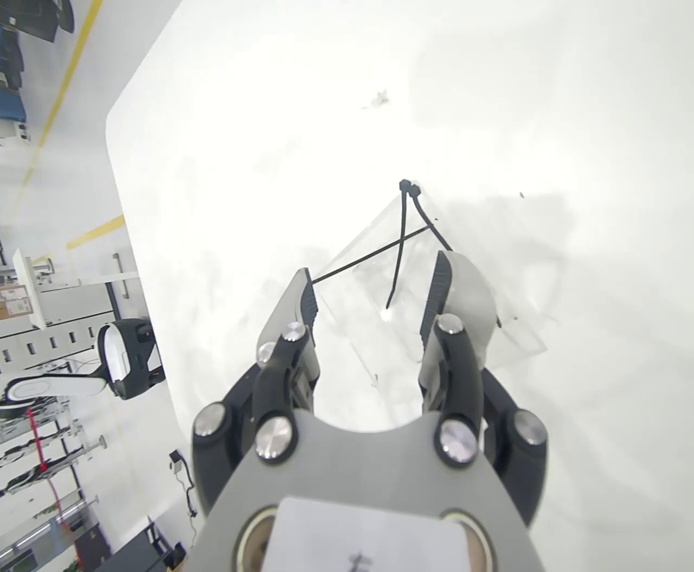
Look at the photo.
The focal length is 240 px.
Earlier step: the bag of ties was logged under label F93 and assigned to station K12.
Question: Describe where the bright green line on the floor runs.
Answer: The floor line is yellow, not green; it runs along the left side.

Question: So is the surface at (95, 105) further from the camera than 4m, would you say?
Answer: no

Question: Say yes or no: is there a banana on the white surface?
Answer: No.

Question: closer to camera: the surface at (90, 174) or the table at (271, 136)?
Answer: the table at (271, 136)

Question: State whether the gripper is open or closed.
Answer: It is open.

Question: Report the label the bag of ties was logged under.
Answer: The bag of ties was logged under label F93.

Question: Which is the more distant of the surface at (115, 261) and the surface at (140, 469)?
Answer: the surface at (140, 469)

